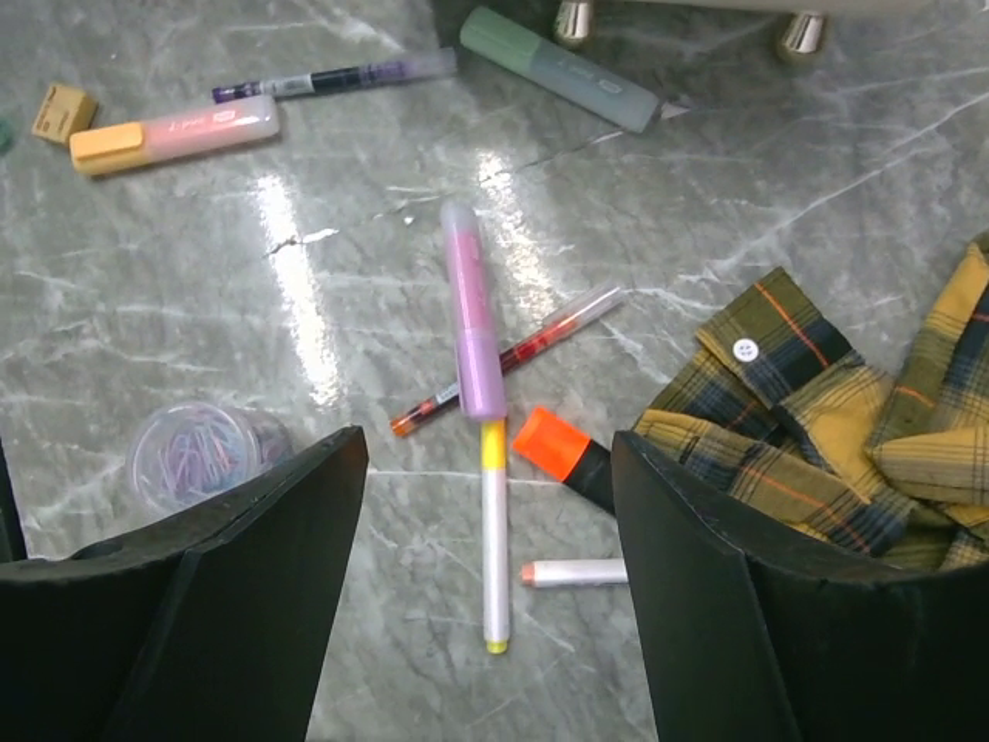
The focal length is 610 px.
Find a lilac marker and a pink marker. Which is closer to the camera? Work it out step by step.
Lilac marker: pixel (479, 367), depth: about 30.1 cm
Pink marker: pixel (139, 142), depth: about 33.4 cm
Depths: 30.1 < 33.4
Closer: lilac marker
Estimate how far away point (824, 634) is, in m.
0.051
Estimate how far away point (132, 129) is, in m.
0.335
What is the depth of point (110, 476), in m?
0.331
